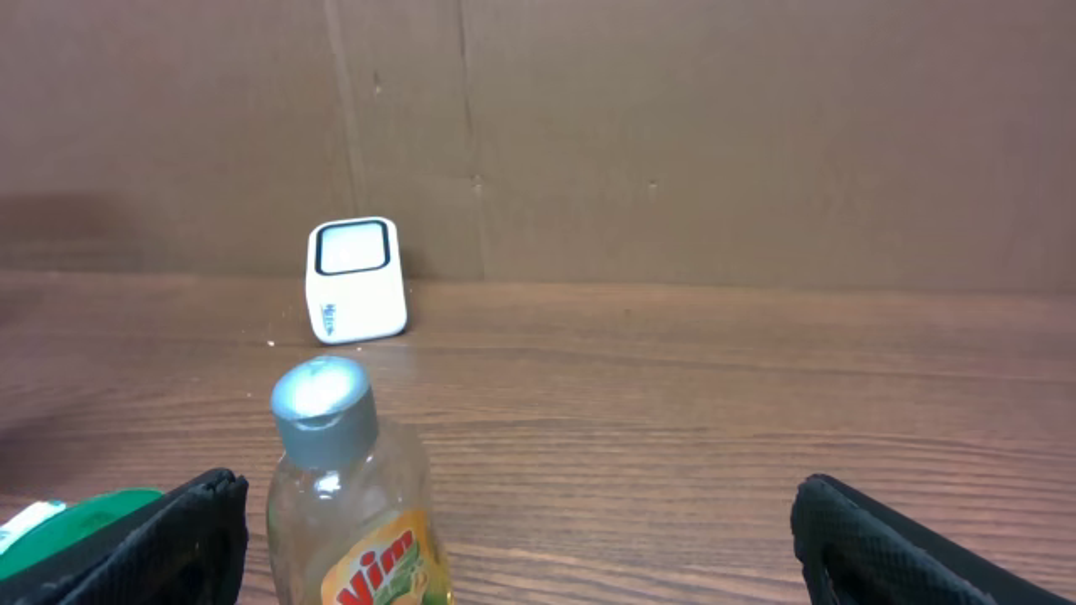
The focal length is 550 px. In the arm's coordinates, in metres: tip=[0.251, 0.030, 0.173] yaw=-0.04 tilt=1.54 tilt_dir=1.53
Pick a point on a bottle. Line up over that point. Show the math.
Bottle: pixel (357, 555)
Going straight down, the gripper lands: below the image
Gap right in the image ≈ -0.063 m
Gap up in the image ≈ 0.056 m
Image right, in the arm's axes = (cos(yaw), sin(yaw)) = (cos(-0.04), sin(-0.04)) = (0.999, -0.040)
Image up, in the arm's axes = (-sin(yaw), cos(yaw)) = (0.040, 0.999)
Move = gap right · image right + gap up · image up = -0.063 · (0.999, -0.040) + 0.056 · (0.040, 0.999) = (-0.061, 0.058) m
New position = tip + move = (0.251, 0.030) + (-0.061, 0.058) = (0.190, 0.088) m
Distance to move = √((-0.061)² + 0.058²) = 0.084 m
Lined up before the move (within 0.02 m)? 0.084 ≥ 0.02, so no
